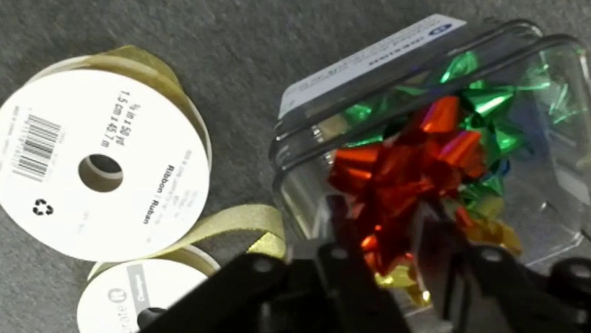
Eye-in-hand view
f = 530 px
Q: How far into the scene is the surface at 193,16, counting from the camera? Roughly is fine.
A: Approximately 0.24 meters
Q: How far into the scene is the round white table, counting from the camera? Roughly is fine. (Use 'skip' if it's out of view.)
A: skip
